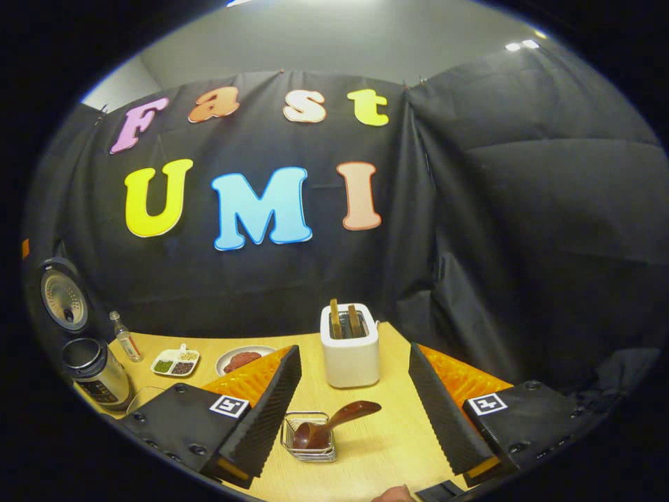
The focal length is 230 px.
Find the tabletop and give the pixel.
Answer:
(387, 439)

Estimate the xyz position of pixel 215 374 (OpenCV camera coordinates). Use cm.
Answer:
(-33.5, 37.4, 46.2)

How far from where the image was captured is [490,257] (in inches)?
25.97

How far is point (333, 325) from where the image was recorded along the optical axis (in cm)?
41.8

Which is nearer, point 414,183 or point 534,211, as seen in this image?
point 534,211

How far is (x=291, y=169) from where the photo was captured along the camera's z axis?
0.77 m

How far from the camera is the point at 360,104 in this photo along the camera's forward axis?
0.82 m

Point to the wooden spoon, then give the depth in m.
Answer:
(333,421), 0.198 m

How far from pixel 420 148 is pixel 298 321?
3.201ft

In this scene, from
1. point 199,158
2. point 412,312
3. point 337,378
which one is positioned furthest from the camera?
point 412,312

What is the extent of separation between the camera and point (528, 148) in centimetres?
43.8

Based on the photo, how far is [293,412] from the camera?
340mm

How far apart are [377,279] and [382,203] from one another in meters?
0.34

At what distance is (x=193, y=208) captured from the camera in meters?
0.70

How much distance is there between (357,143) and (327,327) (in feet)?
2.58

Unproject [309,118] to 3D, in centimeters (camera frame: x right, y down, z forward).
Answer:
(-11.8, -61.6, 77.5)

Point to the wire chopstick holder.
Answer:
[312, 456]

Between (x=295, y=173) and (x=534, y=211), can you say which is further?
(x=295, y=173)

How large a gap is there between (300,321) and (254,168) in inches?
26.24

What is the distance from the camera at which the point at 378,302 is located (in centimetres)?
87.3
